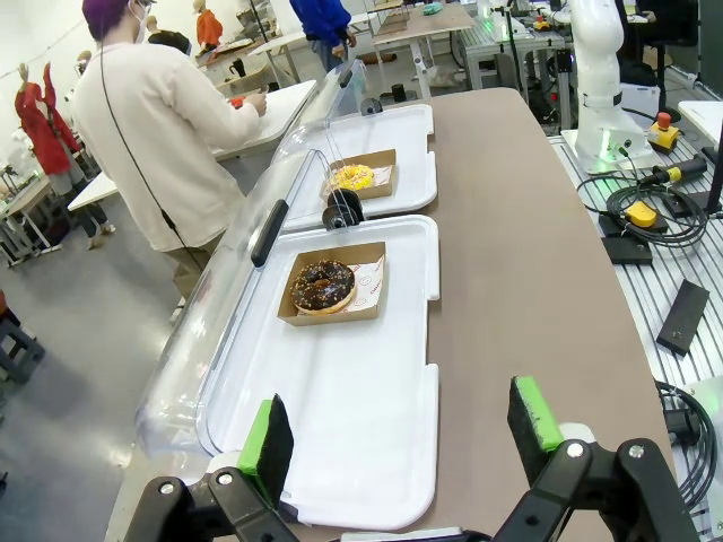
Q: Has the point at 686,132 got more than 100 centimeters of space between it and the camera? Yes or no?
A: Yes
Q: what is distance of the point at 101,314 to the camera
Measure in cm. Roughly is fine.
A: Roughly 229 centimeters from the viewpoint.
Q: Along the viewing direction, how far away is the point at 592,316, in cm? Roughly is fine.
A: 44 centimeters, roughly.
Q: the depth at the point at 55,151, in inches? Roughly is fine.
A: About 100 inches from the camera.
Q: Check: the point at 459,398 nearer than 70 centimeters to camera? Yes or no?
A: Yes
